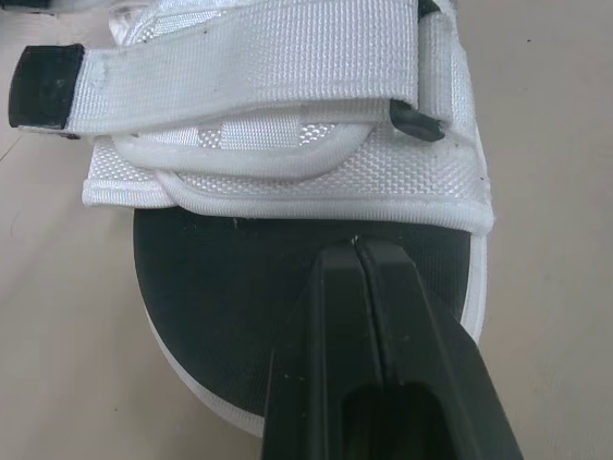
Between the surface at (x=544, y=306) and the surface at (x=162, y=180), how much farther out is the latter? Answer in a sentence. The gap is 2.4 cm.
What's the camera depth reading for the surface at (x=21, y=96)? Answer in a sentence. I'd say 12.2 cm.
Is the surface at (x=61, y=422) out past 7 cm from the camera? Yes.
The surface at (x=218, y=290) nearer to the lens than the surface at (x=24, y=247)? Yes.
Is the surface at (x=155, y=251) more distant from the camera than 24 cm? No.
